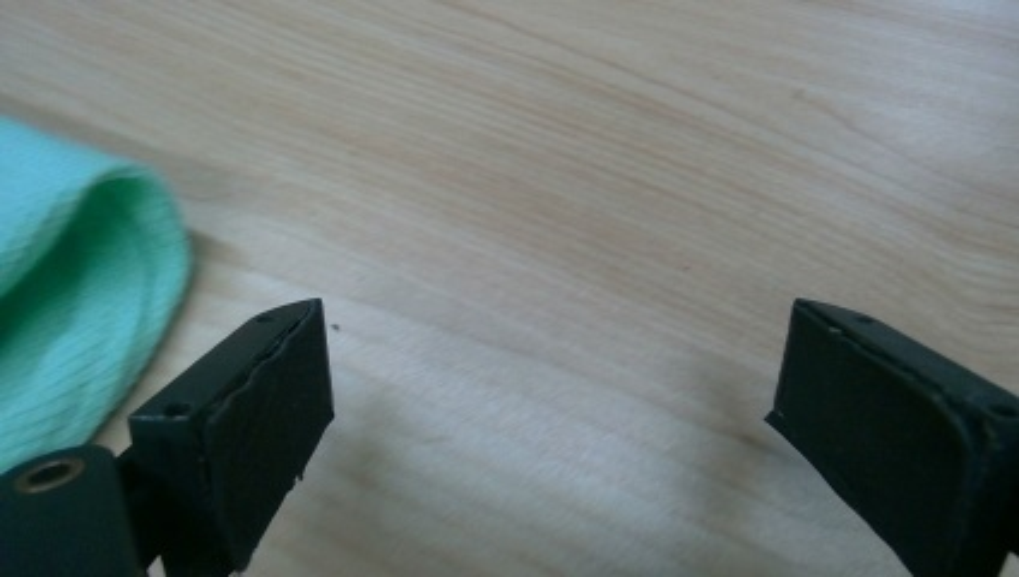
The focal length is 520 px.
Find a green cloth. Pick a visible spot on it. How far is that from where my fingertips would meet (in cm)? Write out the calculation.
Where the fingertips would meet: pixel (549, 328), depth ≈ 11.2 cm
Green cloth: pixel (94, 239), depth ≈ 11.1 cm
Ahead = object depth − fingertip depth = 11.1 − 11.2 = -0.1 cm
Right of the fingertips ≈ -9.8 cm
Down from the fingertips ≈ -1.9 cm
Total distance = √(ahead² + right² + down²) = √((-0.1)² + (-9.8)² + (-1.9)²) = 10.0 cm
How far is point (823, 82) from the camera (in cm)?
14.2
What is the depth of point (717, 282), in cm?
11.9
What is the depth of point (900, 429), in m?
0.07
